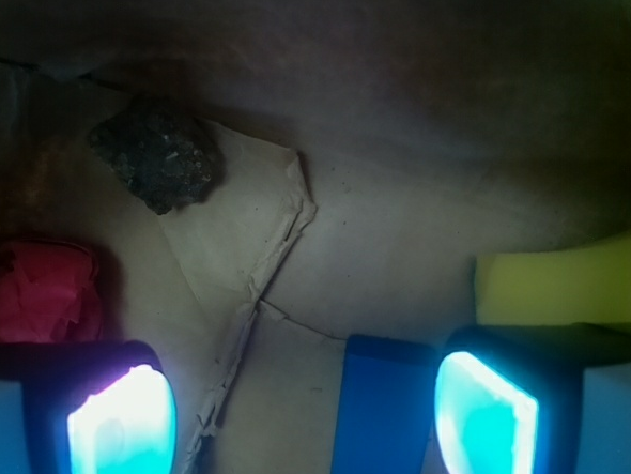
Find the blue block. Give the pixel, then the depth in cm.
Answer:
(381, 415), 10.3 cm

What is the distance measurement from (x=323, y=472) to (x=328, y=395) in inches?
1.11

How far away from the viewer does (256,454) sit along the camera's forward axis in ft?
0.388

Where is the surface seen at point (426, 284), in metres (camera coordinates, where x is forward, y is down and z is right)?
(0.109, 0.014, 0.034)

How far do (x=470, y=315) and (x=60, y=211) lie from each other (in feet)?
0.481

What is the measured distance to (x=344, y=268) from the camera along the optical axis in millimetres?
112

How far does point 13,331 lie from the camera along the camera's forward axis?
3.40 inches

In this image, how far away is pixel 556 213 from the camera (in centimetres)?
10.3

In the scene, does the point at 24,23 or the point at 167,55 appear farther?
the point at 167,55

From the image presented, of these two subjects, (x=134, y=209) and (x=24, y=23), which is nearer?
(x=24, y=23)

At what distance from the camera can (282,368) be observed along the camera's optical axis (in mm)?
116

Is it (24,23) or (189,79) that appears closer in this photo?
(24,23)

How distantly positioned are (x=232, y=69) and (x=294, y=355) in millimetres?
90

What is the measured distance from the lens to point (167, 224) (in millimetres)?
119

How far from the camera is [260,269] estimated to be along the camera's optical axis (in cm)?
11.5

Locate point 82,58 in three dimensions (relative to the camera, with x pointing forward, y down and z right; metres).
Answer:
(0.092, -0.051, -0.066)

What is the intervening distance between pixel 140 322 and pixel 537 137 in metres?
0.138

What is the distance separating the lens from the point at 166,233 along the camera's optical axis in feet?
0.392
